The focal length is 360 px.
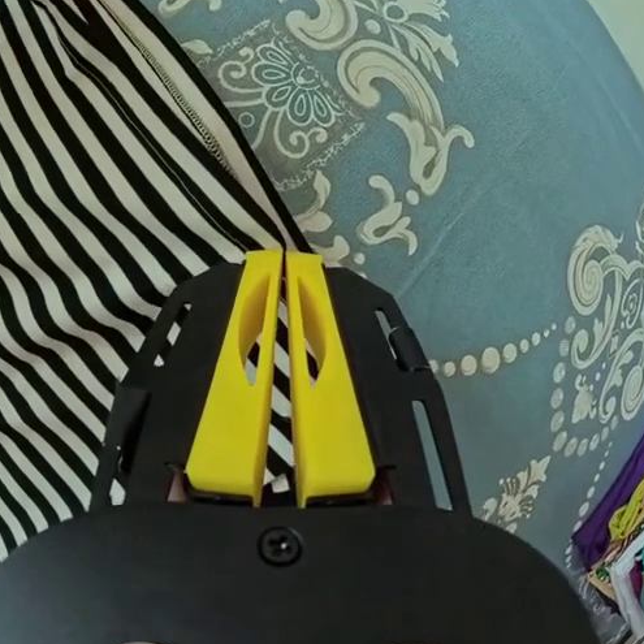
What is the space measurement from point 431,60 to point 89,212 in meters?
0.240

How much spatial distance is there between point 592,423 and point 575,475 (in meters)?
0.049

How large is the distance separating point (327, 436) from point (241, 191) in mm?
140

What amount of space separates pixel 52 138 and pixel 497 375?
312 millimetres

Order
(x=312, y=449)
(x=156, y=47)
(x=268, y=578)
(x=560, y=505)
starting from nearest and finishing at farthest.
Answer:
1. (x=268, y=578)
2. (x=312, y=449)
3. (x=156, y=47)
4. (x=560, y=505)

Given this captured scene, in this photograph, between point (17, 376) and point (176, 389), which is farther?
point (17, 376)

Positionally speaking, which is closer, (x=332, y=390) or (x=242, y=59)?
(x=332, y=390)

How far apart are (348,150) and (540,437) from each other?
0.256 meters

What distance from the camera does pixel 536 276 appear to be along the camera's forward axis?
0.792 feet

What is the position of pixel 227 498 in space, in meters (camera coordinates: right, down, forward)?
(-0.017, 0.033, 0.063)

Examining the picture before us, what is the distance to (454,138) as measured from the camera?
8.45 inches

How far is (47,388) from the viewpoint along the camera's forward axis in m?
0.159

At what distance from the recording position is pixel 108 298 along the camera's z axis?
16.2cm

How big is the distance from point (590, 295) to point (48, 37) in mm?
435

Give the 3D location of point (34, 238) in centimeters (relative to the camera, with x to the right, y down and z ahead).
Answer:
(-15.0, -3.9, 15.0)

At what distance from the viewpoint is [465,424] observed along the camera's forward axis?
232 millimetres

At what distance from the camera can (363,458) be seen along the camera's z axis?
0.224 feet

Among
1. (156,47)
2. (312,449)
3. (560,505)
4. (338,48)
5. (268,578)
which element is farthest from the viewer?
(560,505)

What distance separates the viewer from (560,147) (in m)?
0.241

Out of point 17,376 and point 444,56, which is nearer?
point 17,376

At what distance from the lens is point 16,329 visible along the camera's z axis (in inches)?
5.93

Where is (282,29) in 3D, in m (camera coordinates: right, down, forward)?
(-0.020, -0.181, 0.178)

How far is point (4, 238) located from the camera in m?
0.145
